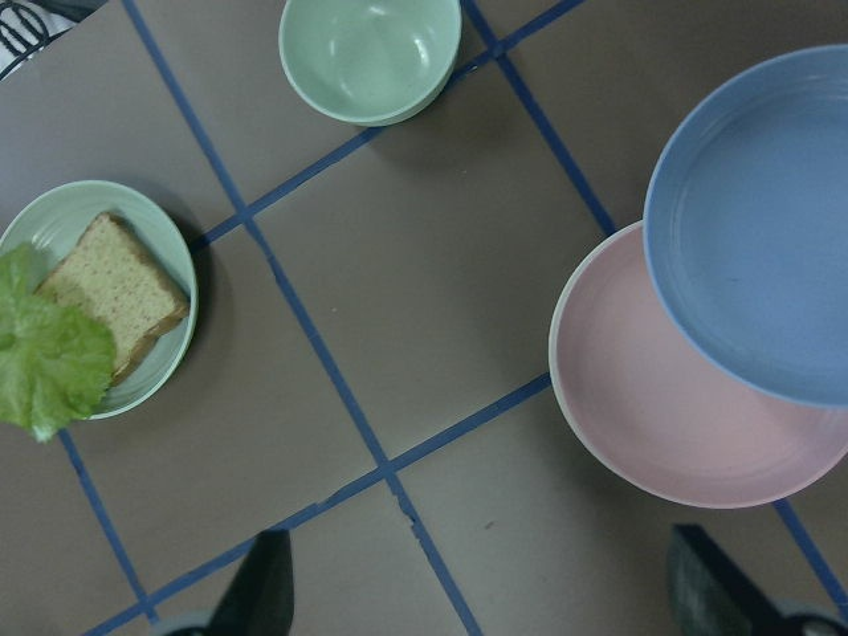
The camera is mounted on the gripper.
Operator: In the wrist image, what vertical offset does the blue plate located at 746,206 have from the end effector's pointing axis? Round it. Spell it out.
Robot: Up ten centimetres.
Operator: What's the camera's distance to the blue plate located at 746,206? Round it. Spell it out.
Robot: Thirty-five centimetres.
Operator: Report fingertip-to-pink plate located at 667,420 range. Round it. Spell it out.
Robot: Thirty-two centimetres.
Operator: does the gripper need to shift left to line up with the blue plate located at 746,206
Yes or no?
Robot: No.
